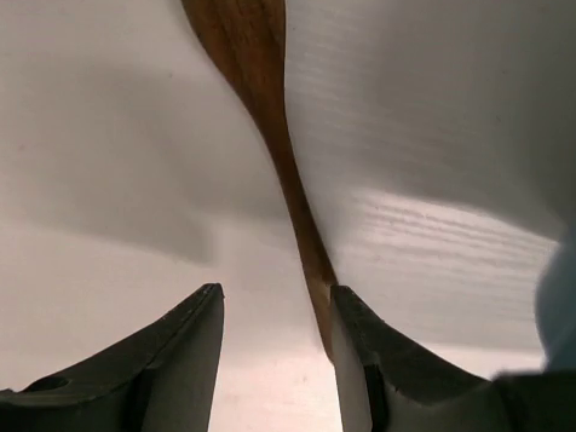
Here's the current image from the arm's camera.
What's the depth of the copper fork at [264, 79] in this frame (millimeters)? 128
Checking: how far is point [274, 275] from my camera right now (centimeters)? 16.4
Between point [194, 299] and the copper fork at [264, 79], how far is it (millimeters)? 62
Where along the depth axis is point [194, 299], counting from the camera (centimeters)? 12.6
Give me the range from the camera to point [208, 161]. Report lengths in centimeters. 14.3
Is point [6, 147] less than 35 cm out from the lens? Yes
